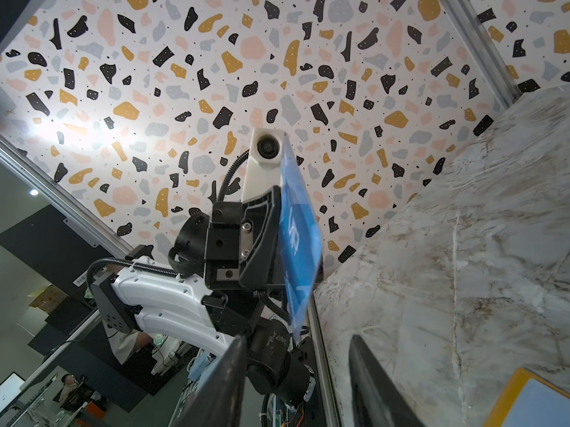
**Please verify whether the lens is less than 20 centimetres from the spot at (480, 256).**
No.

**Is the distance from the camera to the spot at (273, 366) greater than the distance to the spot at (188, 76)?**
No.

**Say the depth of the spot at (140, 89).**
62.3 centimetres.

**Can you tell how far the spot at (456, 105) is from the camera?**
61.5 centimetres.

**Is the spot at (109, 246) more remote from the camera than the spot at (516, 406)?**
Yes.

